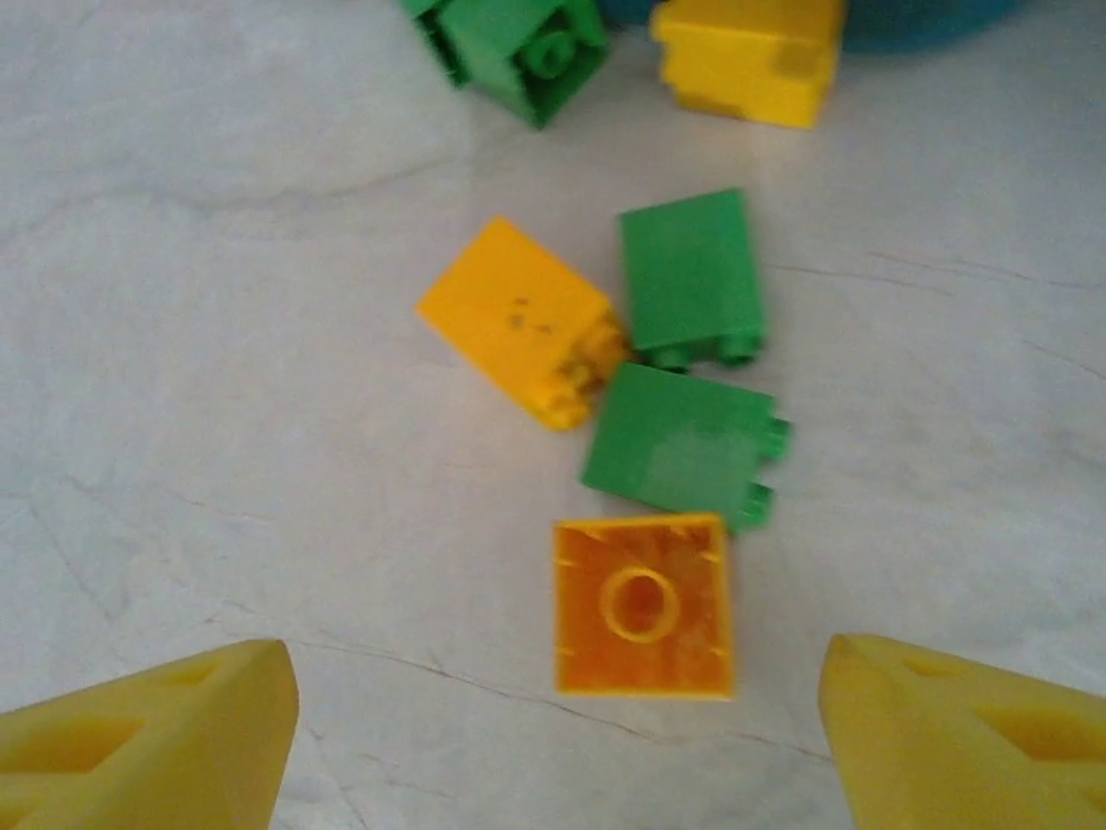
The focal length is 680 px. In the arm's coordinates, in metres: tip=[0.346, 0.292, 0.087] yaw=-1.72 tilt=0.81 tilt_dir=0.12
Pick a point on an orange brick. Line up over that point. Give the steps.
Orange brick: at (643, 604)
Going straight down, the gripper lands at: (603, 664)
Offset right in the image ~ 0.007 m
Offset up in the image ~ 0.010 m
Image right, in the arm's axes = (cos(yaw), sin(yaw)) = (cos(-1.72), sin(-1.72)) = (-0.149, -0.989)
Image up, in the arm's axes = (-sin(yaw), cos(yaw)) = (0.989, -0.149)
Move = offset right * image right + offset up * image up = 0.007 * (-0.149, -0.989) + 0.010 * (0.989, -0.149) = (0.009, -0.008) m
New position = tip + move = (0.346, 0.292) + (0.009, -0.008) = (0.355, 0.284) m
Distance to move = sqrt(0.009**2 + (-0.008)**2) = 0.012 m
Lined up to begin with (within 0.02 m)? 0.012 < 0.02, so yes
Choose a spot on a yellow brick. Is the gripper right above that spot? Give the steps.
Yellow brick: at (519, 343)
Going straight down, the gripper lands at: (603, 664)
Offset right in the image ~ -0.019 m
Offset up in the image ~ 0.069 m
Image right, in the arm's axes = (cos(yaw), sin(yaw)) = (cos(-1.72), sin(-1.72)) = (-0.149, -0.989)
Image up, in the arm's axes = (-sin(yaw), cos(yaw)) = (0.989, -0.149)
Move = offset right * image right + offset up * image up = -0.019 * (-0.149, -0.989) + 0.069 * (0.989, -0.149) = (0.071, 0.009) m
New position = tip + move = (0.346, 0.292) + (0.071, 0.009) = (0.417, 0.301) m
Distance to move = sqrt(0.071**2 + 0.009**2) = 0.072 m
Lined up (within 0.02 m)? 0.072 >= 0.02, so no
